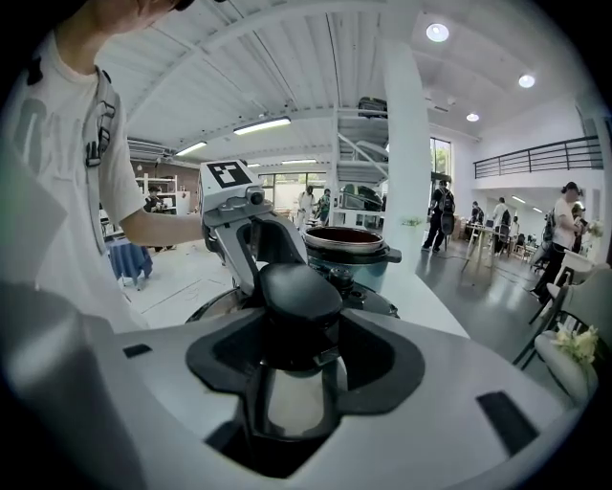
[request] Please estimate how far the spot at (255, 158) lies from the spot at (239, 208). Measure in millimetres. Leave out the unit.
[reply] 5570
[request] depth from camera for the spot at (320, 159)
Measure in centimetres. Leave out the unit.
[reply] 464
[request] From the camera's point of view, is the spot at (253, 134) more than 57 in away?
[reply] Yes.
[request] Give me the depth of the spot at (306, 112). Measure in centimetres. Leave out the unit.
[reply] 222
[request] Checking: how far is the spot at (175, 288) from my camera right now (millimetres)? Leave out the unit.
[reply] 1525
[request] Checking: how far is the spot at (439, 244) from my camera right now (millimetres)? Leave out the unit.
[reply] 2538
